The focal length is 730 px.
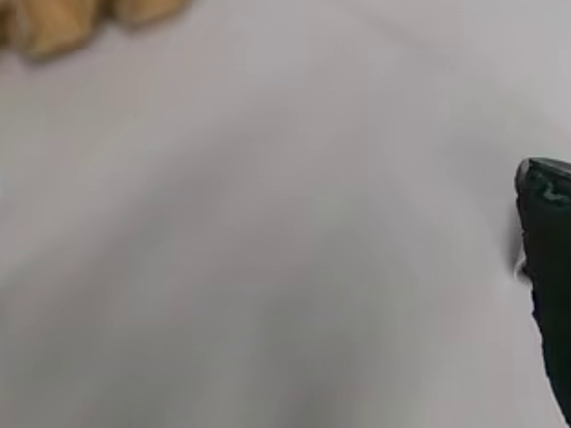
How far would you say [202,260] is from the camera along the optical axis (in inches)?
8.72

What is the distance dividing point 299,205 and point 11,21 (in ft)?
0.37

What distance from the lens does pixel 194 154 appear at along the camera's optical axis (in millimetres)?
245

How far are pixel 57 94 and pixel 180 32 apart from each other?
6.1 cm

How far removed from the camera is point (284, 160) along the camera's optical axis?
10.11 inches

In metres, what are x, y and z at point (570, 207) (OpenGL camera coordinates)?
(0.033, 0.001, -0.090)

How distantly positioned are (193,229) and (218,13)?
108mm

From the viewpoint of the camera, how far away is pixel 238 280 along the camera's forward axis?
22.2cm

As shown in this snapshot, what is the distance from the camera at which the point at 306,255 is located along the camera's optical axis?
23.6 centimetres

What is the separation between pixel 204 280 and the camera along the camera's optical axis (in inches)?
8.57

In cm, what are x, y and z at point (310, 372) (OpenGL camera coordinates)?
(0.6, -4.4, -21.1)

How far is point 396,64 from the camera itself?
12.11 inches

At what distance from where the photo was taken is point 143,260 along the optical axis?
214 mm

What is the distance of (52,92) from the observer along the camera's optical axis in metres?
0.24

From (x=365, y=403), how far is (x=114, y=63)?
14.4 centimetres

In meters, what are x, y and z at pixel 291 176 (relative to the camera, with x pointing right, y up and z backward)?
(0.002, 0.013, -0.253)
